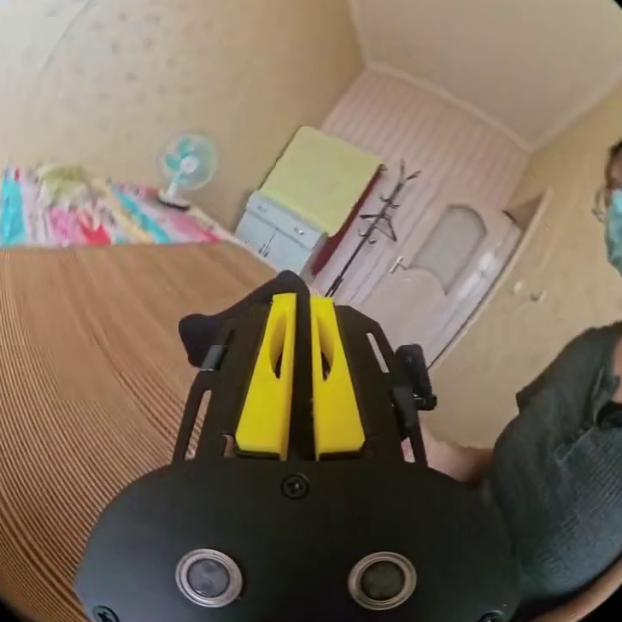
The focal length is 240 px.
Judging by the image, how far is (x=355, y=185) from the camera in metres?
2.328

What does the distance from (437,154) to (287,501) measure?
131.84 inches

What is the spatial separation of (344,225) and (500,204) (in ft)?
6.647

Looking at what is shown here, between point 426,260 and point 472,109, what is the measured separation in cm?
217.6

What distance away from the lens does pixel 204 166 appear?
1342 mm

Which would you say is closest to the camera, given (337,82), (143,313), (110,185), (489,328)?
(143,313)

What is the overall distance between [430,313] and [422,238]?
35.21 inches

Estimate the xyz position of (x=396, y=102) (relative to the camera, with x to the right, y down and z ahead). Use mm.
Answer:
(1108, -2624, 2234)

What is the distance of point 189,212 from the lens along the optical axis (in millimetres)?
1461

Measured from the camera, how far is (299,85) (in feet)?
5.813

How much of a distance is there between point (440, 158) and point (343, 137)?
1231 mm

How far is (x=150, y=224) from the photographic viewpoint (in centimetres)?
103.1

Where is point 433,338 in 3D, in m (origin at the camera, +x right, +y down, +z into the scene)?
(1.511, 0.354, 2.757)

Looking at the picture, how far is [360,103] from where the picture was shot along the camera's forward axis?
2.347 metres

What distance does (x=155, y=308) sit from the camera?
2.095ft

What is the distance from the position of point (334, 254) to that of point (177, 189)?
190.0 centimetres

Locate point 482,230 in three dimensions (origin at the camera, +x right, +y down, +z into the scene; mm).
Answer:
(2093, -954, 2402)

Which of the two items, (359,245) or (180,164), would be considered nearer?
(180,164)

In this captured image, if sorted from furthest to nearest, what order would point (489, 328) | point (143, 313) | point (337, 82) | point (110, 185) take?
1. point (337, 82)
2. point (489, 328)
3. point (110, 185)
4. point (143, 313)

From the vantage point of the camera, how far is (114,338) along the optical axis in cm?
47.0

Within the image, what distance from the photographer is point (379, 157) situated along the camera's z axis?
2.228 m

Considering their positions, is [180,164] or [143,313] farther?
[180,164]
